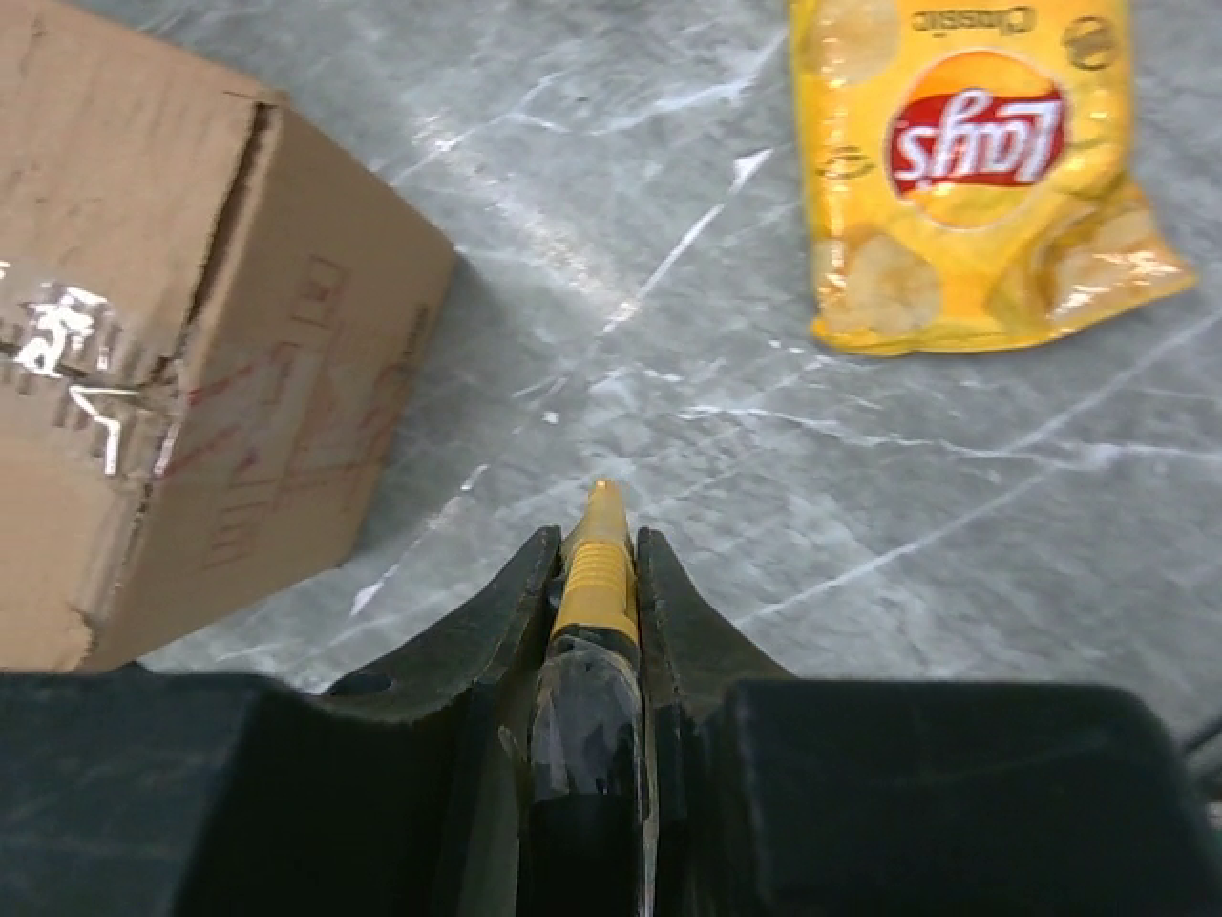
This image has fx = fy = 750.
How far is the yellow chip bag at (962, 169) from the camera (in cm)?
35.3
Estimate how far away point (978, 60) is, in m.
0.341
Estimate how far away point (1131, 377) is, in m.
0.378
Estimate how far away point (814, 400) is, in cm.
38.5
